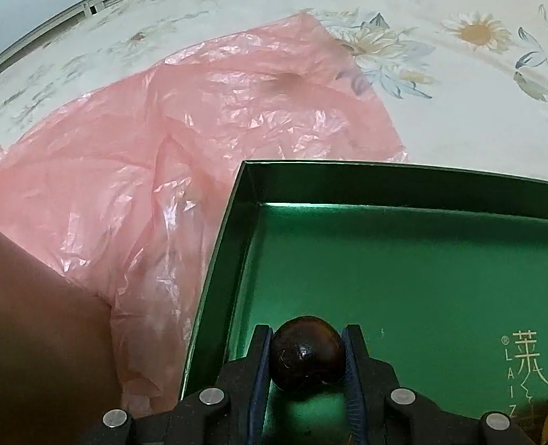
the point at <272, 148> camera depth (millimeters): 195
the point at <86, 106> distance to camera (millimeters): 304
the point at <222, 231> depth value (millimeters): 139
